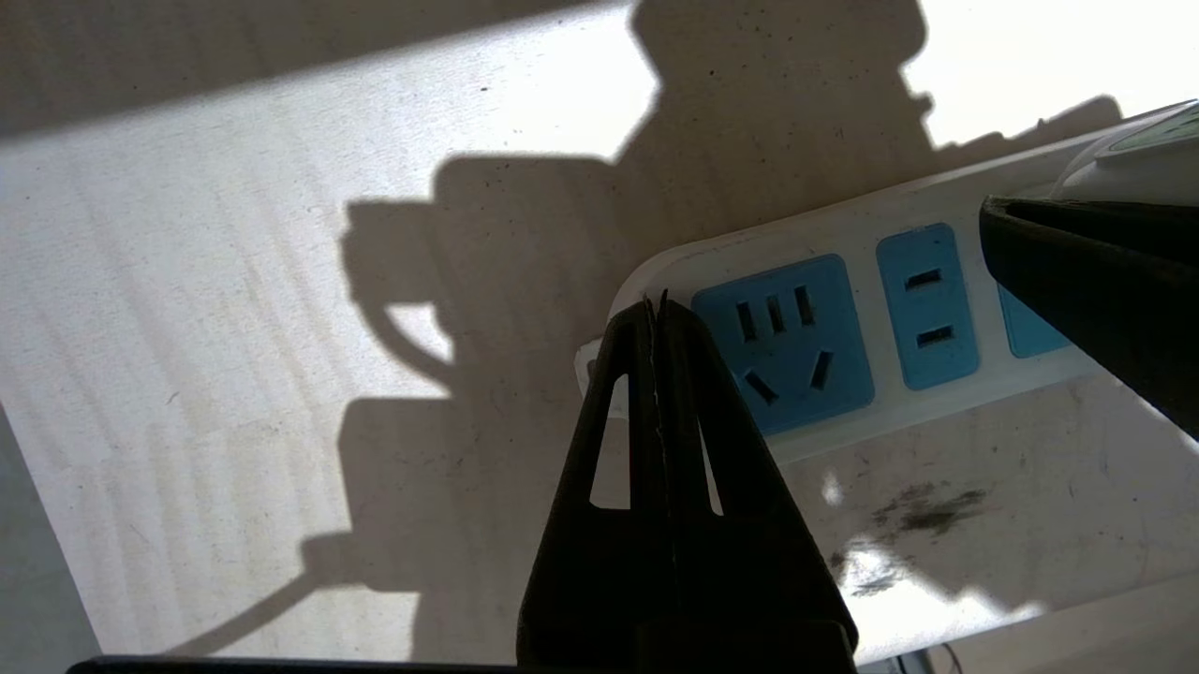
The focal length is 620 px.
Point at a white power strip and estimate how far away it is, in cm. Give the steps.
Location: (843, 230)
Endpoints: (854, 198), (917, 422)
Apparent size = sqrt((917 - 854)^2 + (422 - 198)^2) = 233 px
True size ≈ 5.6 cm
Distance = focal length * true size / apparent size = 620 * 5.6 / 233 = 14.9 cm
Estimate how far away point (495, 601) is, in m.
0.168
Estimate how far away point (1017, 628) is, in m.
0.179
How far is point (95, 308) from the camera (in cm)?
15.1
